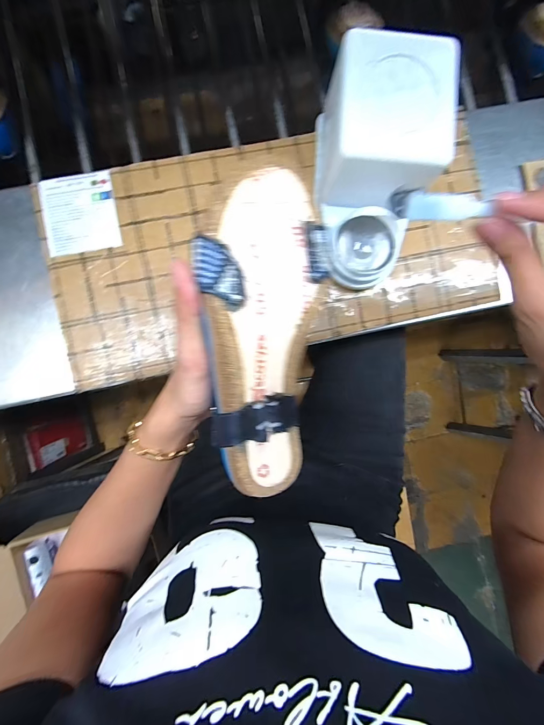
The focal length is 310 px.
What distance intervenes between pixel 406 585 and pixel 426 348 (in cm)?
112.4

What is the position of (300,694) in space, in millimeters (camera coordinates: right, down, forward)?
(14, 157, 145)

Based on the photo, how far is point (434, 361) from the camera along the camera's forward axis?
119.0 cm

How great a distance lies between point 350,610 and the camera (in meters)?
0.186

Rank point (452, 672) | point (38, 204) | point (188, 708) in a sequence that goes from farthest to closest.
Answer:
point (38, 204)
point (452, 672)
point (188, 708)

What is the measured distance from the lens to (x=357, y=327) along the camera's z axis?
0.349m

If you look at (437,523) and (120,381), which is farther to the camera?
(437,523)

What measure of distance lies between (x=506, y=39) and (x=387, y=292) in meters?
0.400

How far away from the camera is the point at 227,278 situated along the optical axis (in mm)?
169

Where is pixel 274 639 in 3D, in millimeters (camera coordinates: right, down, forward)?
(1, 150, 165)

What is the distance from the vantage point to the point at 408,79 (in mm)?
253

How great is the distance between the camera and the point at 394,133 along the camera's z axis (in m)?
0.260

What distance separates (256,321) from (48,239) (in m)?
0.300

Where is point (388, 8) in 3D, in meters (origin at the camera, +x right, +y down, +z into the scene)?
(0.176, -0.536, 0.464)

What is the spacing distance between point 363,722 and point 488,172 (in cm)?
49.2

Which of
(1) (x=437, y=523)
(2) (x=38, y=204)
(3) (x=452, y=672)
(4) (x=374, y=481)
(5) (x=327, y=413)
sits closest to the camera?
(3) (x=452, y=672)

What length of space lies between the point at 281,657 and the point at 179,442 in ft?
0.507

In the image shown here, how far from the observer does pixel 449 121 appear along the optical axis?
253 millimetres

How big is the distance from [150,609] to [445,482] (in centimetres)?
127.2

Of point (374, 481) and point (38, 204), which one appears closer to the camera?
point (38, 204)

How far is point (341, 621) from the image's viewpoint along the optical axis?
17.9 cm

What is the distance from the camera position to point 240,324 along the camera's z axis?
0.584 feet

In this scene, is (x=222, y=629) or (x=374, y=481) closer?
(x=222, y=629)
